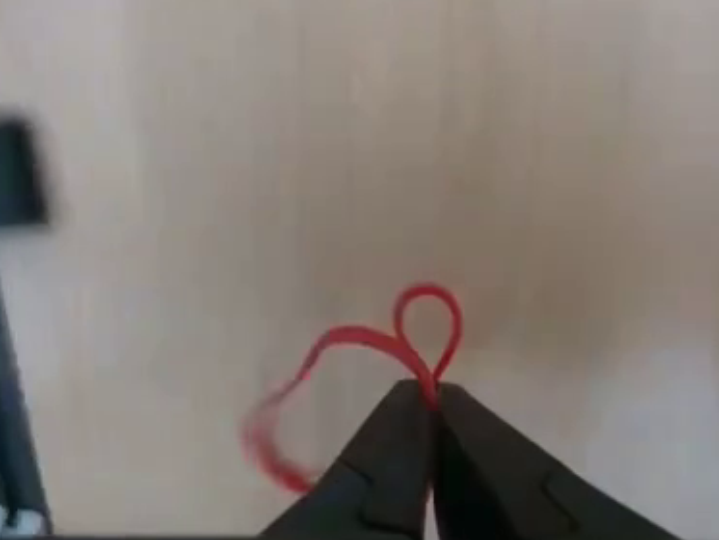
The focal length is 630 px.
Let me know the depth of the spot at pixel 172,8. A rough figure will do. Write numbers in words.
Five inches
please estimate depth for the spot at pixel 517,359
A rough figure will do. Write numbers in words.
Five inches
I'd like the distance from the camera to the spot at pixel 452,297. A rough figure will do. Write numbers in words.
Five inches
